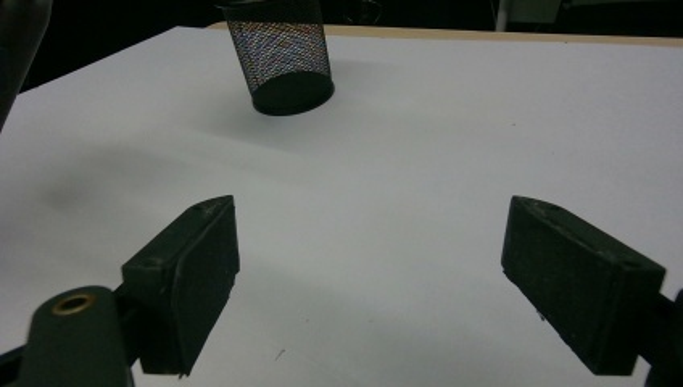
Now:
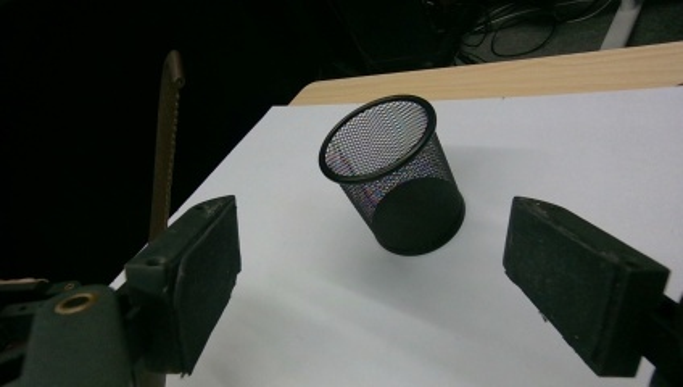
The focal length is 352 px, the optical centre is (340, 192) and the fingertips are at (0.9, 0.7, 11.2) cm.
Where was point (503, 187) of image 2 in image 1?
[372, 84]
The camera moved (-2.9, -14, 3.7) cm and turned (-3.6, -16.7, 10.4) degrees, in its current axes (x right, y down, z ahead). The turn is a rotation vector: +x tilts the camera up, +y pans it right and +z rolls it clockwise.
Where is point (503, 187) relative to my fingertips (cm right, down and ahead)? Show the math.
In image 1: (372, 84)
Lens distortion: small
Corrected for the turn = (372, 84) rotated by (3.6, 16.7, -10.4) degrees = (458, 37)
Disparity in y = 37 − 187 = -150 px
Pixels from centre = 37 − 192 = -155 px
Depth = (focal length × move down − pixels from centre × move ahead) / disparity = (352 × (-14) − (-155) × 3.7) / (-150) = (-4928 − (-573.5)) / (-150) = -4354.5 / (-150) = 29.0 cm
Right of the camera = (x − centre x) × depth / focal length = (503 − 340) × 29.0 / 352 = 13.4 cm
Down from the camera = (y − centre y) × depth / focal length = (187 − 192) × 29.0 / 352 = -0.4 cm
Offset = (right, down, depth) − fingertips = (13.4, -0.4, 29.0) − (0.9, 0.7, 11.2) = (12.5, -1.1, 17.8) cm
Is that point where the fingertips would close? no
